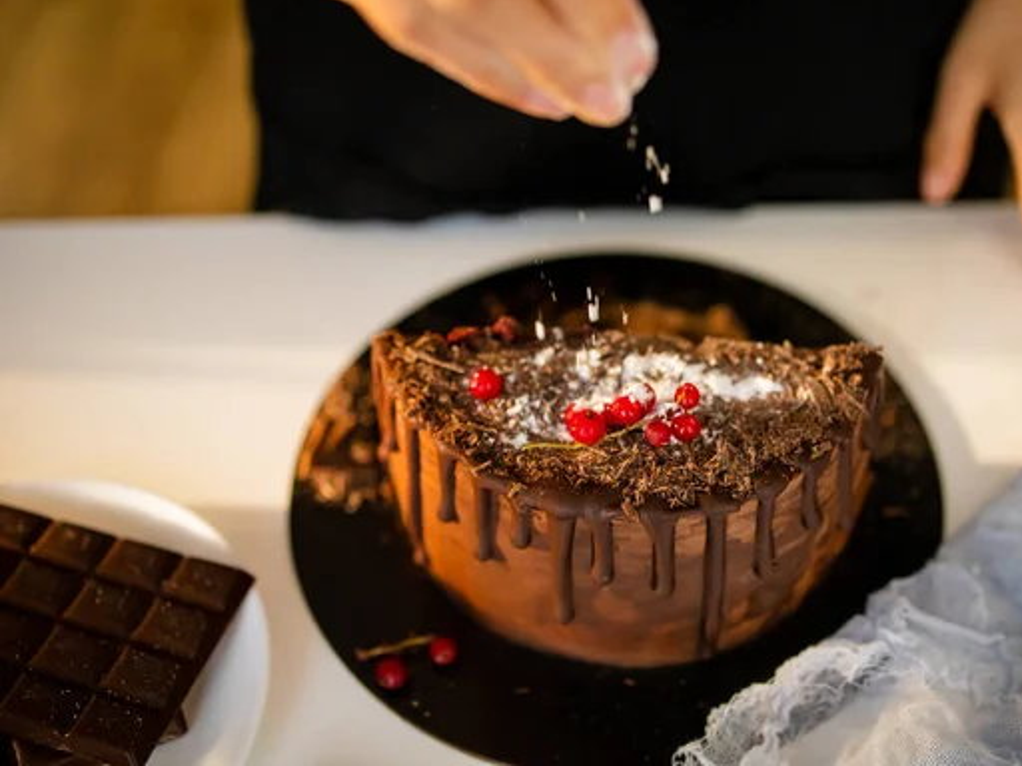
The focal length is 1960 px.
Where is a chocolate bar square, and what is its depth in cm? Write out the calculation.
Location: (76, 657)
Edges: (34, 657), (114, 657)
Apparent size = 114 - 34 = 80 px
Real size ~ 2.9 cm
Distance from the camera = focal length * real size / apparent size = 1960 * 2.9 / 80 = 71.0 cm
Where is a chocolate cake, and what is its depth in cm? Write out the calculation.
Location: (623, 481)
Edges: (380, 457), (863, 493)
Apparent size = sqrt((863 - 380)**2 + (493 - 457)**2) = 484 px
Real size ~ 18.1 cm
Distance from the camera = focal length * real size / apparent size = 1960 * 18.1 / 484 = 73.3 cm
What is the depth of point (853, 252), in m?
0.916
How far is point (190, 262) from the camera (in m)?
0.914
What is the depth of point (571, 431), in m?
0.727
